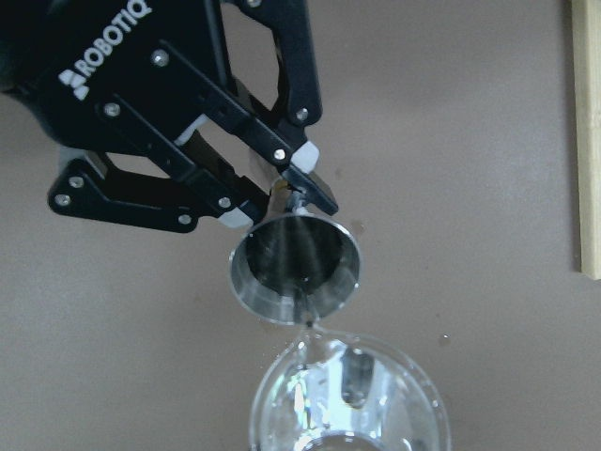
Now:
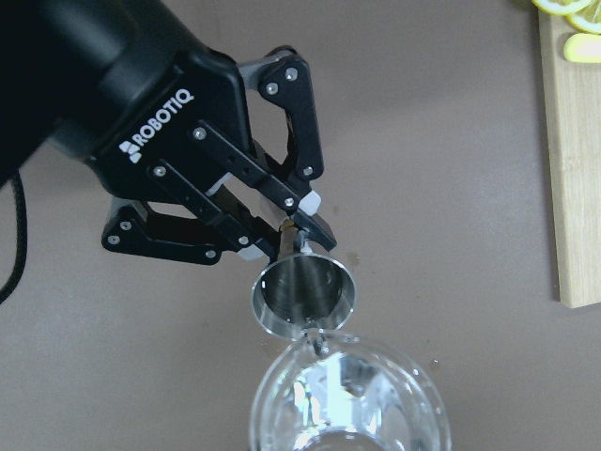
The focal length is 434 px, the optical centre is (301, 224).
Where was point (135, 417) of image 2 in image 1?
[125, 397]
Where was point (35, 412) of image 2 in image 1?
[18, 393]
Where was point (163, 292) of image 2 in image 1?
[151, 264]
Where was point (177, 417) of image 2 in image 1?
[169, 397]
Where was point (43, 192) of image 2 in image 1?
[15, 154]
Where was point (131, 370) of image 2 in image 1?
[120, 348]
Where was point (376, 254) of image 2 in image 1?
[382, 221]
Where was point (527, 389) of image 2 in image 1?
[542, 365]
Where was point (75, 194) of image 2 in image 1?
[50, 157]
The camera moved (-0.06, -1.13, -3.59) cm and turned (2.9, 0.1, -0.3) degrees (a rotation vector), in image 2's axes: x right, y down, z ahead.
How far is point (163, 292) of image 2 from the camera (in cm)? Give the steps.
In image 1: (151, 264)
Lens distortion: small
Without the rotation = (151, 264) rotated by (-2.9, -0.1, 0.3) degrees = (149, 286)
Disparity in x = 149 - 163 = -14 px
Pixels from centre = 149 - 301 = -152 px
Depth = (focal length · move right - pixels from centre · move ahead) / disparity = (434 · (-0.06) - (-152) · (-3.59)) / (-14) = (-26.04 - 545.68) / (-14) = -571.72 / (-14) = 40.8 cm
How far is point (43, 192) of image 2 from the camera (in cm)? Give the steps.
In image 1: (15, 154)
Lens distortion: small
Without the rotation = (15, 154) rotated by (-2.9, -0.1, 0.3) degrees = (16, 175)
Disparity in x = 16 - 43 = -27 px
Pixels from centre = 16 - 301 = -285 px
Depth = (focal length · move right - pixels from centre · move ahead) / disparity = (434 · (-0.06) - (-285) · (-3.59)) / (-27) = (-26.04 - 1023.15) / (-27) = -1049.19 / (-27) = 38.9 cm
